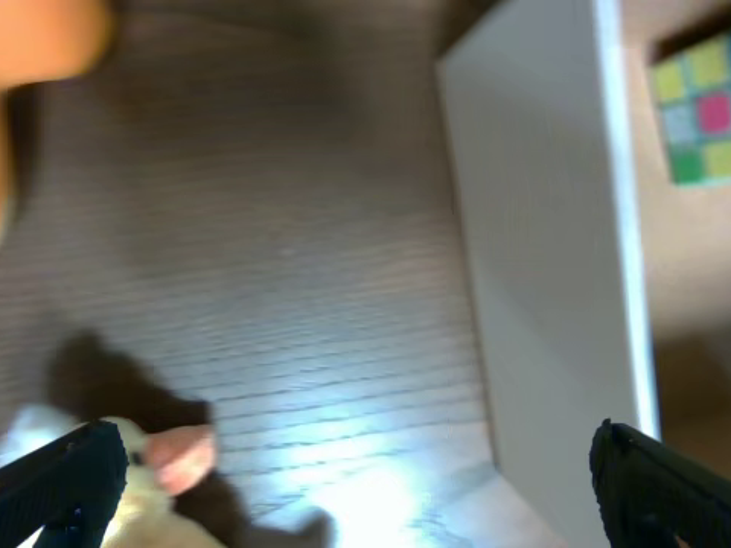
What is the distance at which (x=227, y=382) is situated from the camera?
0.663 ft

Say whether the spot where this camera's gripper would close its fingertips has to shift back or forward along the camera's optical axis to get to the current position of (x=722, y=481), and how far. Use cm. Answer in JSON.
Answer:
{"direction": "back", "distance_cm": 2.4}

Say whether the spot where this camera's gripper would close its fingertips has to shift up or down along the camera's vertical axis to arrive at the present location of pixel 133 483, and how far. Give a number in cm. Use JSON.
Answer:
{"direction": "down", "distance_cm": 3.4}

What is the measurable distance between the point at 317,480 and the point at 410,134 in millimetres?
154

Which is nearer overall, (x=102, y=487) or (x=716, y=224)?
(x=102, y=487)

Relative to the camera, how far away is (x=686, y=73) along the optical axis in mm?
216

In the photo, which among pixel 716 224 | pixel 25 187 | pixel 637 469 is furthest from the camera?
pixel 716 224

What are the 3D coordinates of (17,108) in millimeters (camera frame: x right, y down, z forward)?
(-128, -61, 177)

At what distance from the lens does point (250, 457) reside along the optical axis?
0.679 feet

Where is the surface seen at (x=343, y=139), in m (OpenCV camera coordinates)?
(-0.009, -0.055, 0.203)

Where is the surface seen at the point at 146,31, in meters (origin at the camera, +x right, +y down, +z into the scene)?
(-0.083, -0.092, 0.184)

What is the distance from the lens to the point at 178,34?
18.6cm

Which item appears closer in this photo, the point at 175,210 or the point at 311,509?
the point at 175,210

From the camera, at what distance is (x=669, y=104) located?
0.226 meters

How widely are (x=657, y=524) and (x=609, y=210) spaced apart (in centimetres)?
6.9

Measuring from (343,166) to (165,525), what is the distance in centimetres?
14.8

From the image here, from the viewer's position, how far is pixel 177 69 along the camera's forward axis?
18.7cm

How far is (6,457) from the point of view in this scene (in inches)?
5.94

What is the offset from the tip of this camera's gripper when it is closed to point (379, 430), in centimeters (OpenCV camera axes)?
(1.0, 3.5, 12.3)

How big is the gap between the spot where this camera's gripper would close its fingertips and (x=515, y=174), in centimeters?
10.7

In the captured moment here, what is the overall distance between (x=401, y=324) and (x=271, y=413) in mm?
66

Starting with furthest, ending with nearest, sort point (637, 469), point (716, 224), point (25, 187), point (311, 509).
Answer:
1. point (716, 224)
2. point (311, 509)
3. point (25, 187)
4. point (637, 469)

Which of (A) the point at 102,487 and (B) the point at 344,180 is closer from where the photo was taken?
(A) the point at 102,487

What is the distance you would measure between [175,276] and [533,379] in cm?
14.1

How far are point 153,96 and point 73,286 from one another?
0.260ft

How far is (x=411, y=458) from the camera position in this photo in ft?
0.729

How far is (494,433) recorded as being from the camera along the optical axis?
0.750 ft
